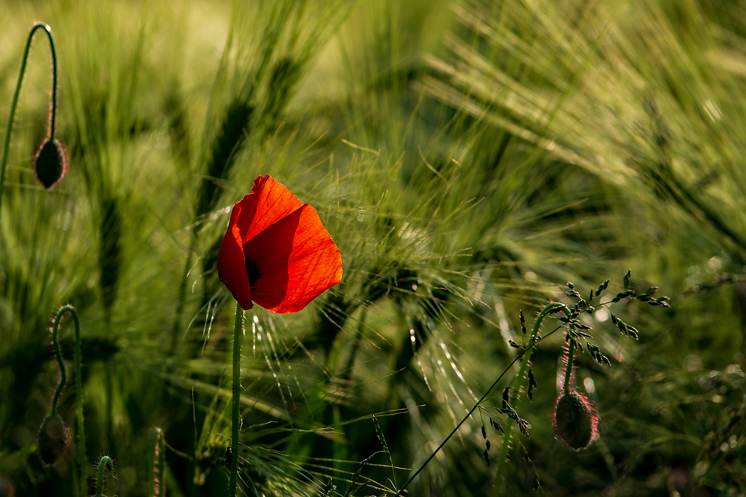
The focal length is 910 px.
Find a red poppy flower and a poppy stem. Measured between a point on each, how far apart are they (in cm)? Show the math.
Red poppy flower: at (276, 250), depth ≈ 29.4 cm
Poppy stem: at (569, 364), depth ≈ 31.3 cm
Offset in the image plane ≈ 10.7 cm
Depth offset = 31.3 - 29.4 = 1.9 cm
Straight-line distance = √(offset in the image plane² + depth offset²) = √(10.7² + 1.9²) = 10.9 cm
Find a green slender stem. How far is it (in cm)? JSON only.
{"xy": [484, 396], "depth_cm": 31.4}
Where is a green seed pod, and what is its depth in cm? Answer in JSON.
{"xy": [575, 420], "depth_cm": 31.8}
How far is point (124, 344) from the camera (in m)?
0.43
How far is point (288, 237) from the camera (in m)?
0.29
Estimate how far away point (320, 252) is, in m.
0.29
